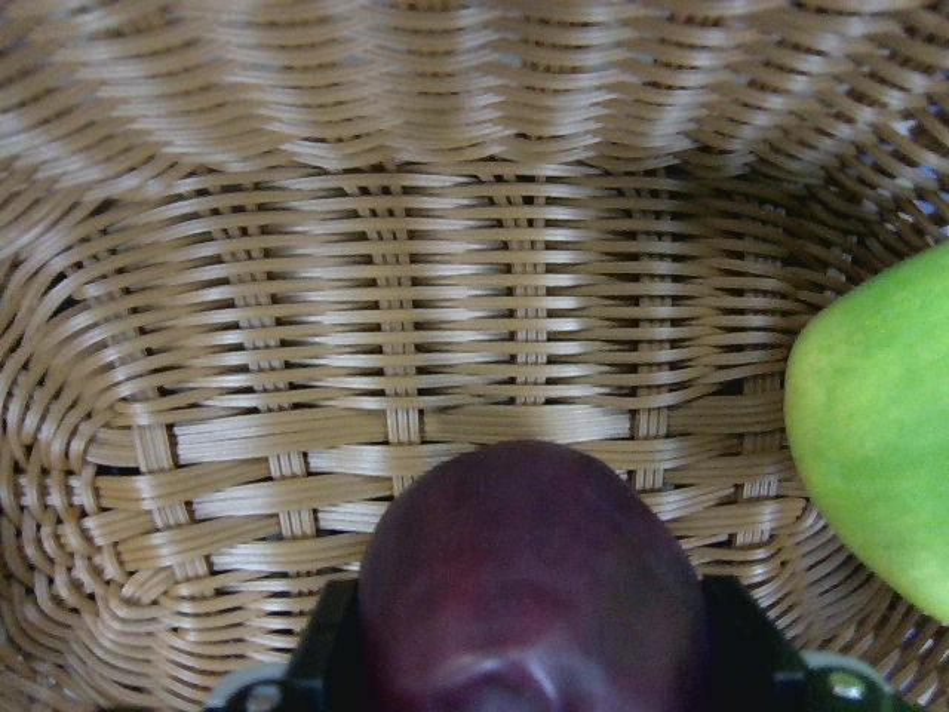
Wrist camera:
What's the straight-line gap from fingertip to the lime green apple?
0.090 metres

